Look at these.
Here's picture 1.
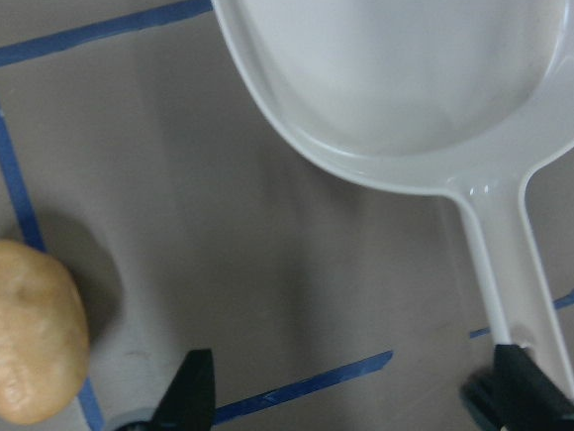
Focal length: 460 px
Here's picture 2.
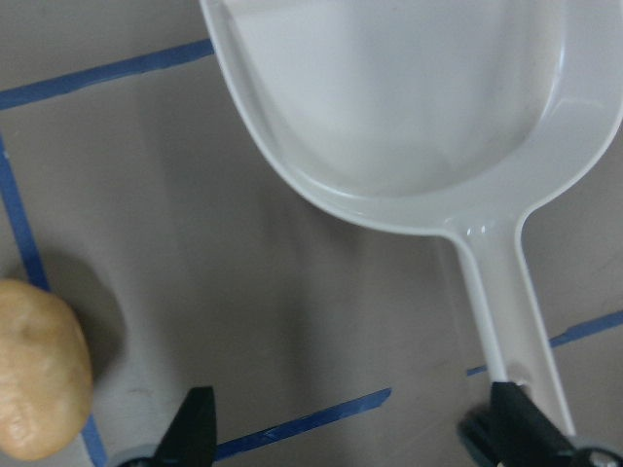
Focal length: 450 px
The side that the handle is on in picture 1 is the right.
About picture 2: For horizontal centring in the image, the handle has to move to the left.
